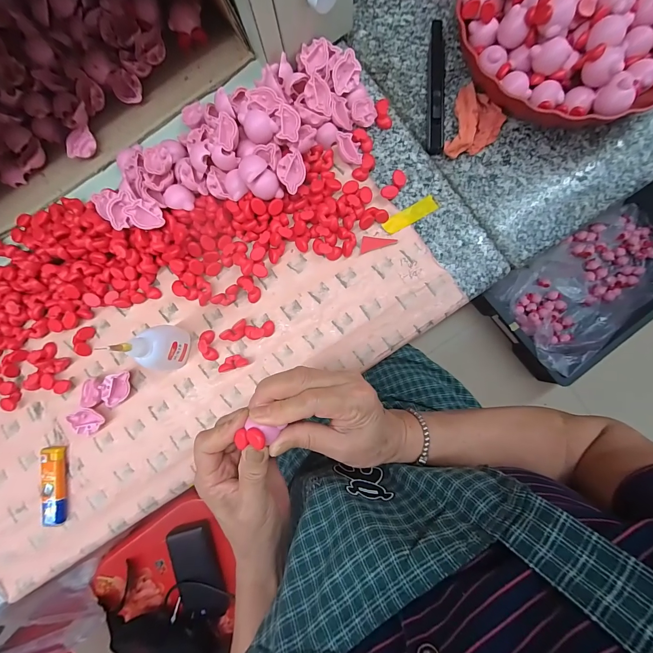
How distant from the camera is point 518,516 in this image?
193 mm

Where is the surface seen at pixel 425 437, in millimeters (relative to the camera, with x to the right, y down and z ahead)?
(89, 100, 288)

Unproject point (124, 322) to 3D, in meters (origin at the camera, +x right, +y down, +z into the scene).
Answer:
(-0.222, -0.004, 0.353)

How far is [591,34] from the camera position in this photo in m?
0.31

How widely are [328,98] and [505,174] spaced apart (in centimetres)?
20.6

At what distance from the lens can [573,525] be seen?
0.562 ft

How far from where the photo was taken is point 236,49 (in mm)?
351

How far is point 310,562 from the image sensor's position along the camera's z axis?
23.4cm

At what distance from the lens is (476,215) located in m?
0.35

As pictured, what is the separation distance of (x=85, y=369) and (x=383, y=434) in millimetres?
326

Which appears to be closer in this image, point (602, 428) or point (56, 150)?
point (602, 428)

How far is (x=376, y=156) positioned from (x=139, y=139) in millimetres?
262

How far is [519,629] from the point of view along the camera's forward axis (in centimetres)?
15.8

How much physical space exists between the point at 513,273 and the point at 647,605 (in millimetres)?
941

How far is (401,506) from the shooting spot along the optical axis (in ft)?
0.83

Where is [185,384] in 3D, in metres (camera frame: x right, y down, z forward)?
(-0.150, 0.062, 0.342)

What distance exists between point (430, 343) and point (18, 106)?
3.452 feet

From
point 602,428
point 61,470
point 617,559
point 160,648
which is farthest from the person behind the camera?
point 160,648

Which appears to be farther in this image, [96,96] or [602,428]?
[96,96]

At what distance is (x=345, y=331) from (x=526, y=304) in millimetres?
924

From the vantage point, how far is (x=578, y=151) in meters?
0.34

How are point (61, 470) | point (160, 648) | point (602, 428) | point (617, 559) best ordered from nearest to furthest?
1. point (617, 559)
2. point (602, 428)
3. point (61, 470)
4. point (160, 648)

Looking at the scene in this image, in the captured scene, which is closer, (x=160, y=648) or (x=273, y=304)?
(x=273, y=304)
